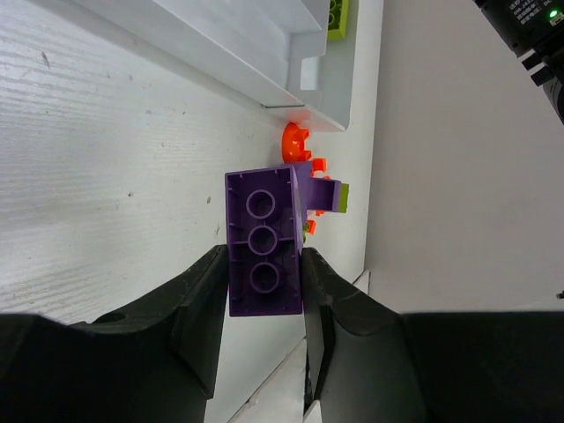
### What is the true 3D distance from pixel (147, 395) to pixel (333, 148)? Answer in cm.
47.1 cm or so.

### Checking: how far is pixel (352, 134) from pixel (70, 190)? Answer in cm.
Around 49.5 cm, point to point.

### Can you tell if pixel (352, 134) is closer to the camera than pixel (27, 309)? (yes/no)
No

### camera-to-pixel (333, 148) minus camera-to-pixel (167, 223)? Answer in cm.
My estimate is 28.5 cm.

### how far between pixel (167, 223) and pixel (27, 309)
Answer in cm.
Estimated: 8.8 cm.

